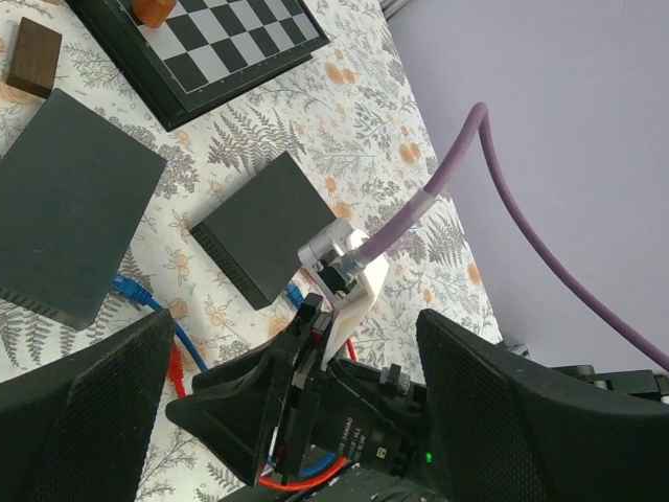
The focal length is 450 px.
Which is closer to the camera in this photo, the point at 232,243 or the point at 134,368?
the point at 134,368

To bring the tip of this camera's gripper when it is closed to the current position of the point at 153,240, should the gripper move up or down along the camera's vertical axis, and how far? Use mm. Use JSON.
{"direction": "up", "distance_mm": 30}

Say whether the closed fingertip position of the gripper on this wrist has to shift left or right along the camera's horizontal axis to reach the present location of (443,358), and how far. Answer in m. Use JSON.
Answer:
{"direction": "right", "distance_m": 0.042}

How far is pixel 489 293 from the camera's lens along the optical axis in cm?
88.6

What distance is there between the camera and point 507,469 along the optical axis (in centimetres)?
8.7

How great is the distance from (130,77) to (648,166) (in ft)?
2.43

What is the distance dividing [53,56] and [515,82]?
2.431 feet

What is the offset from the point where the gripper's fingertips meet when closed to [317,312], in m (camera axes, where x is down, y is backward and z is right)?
(0.018, -0.134, 0.001)

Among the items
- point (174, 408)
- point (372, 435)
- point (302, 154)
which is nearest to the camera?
point (372, 435)

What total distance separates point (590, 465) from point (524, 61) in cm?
88.4

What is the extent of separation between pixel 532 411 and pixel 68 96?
379mm

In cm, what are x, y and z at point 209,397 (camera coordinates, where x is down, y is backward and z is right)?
(9.1, -27.4, -7.8)

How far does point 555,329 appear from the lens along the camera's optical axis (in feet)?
2.69

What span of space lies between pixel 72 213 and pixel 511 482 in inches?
12.59

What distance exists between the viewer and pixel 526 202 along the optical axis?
831 millimetres

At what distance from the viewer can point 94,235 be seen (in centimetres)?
31.3

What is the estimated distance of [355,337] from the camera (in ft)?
1.72

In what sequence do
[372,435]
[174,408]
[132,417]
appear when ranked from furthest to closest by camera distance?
[174,408] > [372,435] > [132,417]

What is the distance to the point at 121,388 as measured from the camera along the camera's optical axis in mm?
102

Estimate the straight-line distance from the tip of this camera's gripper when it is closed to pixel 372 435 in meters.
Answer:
0.14

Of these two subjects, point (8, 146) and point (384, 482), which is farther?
point (384, 482)

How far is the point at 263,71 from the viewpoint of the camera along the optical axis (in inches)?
19.81

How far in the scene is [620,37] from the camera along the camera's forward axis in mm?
726

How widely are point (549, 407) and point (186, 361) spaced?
13.04 inches

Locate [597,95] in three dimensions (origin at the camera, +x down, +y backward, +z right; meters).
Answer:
(-0.249, -0.750, 0.421)

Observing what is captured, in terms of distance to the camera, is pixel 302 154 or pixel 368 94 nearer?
pixel 302 154

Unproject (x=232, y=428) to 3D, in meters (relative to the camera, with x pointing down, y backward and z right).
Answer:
(0.110, -0.274, -0.064)
